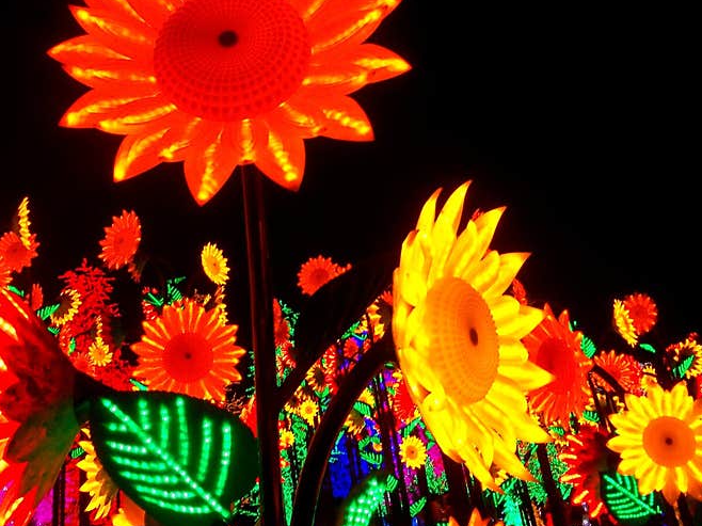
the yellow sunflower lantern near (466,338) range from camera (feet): 5.9
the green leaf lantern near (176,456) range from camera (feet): 5.2
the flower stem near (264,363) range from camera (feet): 6.3
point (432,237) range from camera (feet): 6.1
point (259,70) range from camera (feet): 6.4
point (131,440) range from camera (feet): 5.2
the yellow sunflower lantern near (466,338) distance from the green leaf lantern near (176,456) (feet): 2.2
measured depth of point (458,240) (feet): 6.4
